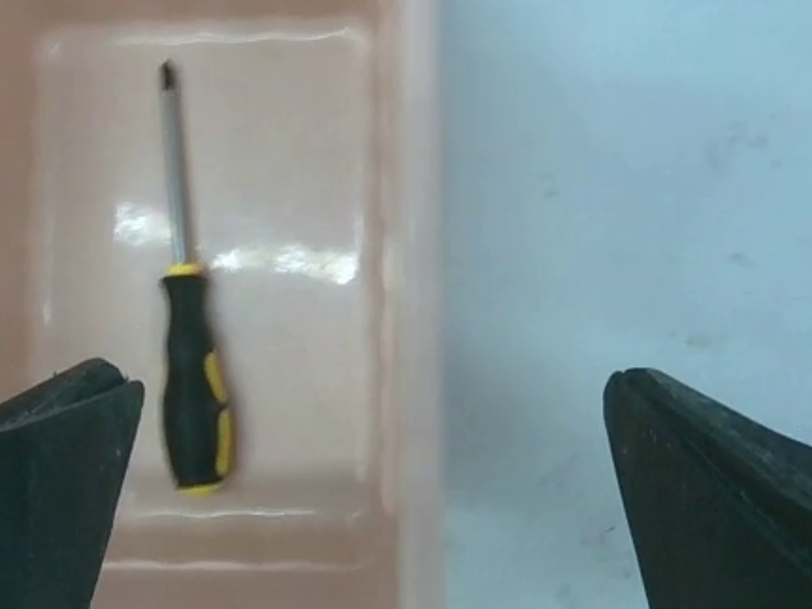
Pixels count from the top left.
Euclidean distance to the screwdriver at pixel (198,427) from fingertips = 23.6 centimetres
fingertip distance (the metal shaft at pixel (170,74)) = 28.6 centimetres
